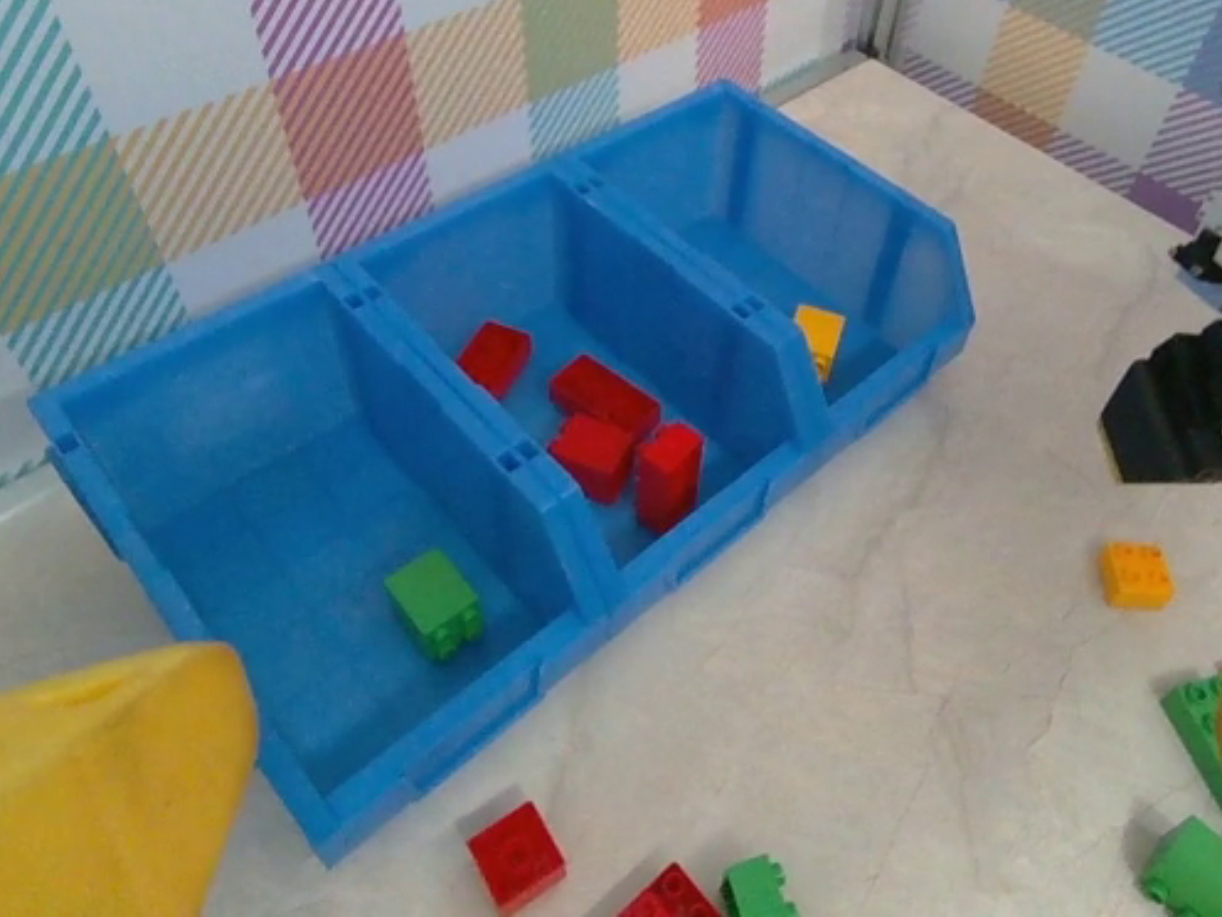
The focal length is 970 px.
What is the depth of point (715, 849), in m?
0.442
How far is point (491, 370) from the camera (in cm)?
59.5
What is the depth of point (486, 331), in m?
0.610
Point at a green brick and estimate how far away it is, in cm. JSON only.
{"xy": [1196, 873], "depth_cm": 43.0}
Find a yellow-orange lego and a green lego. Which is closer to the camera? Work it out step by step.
Yellow-orange lego: at (1137, 578), depth ≈ 54.2 cm
Green lego: at (439, 610), depth ≈ 47.3 cm
Compare the depths: 47.3 < 54.2
Closer: green lego
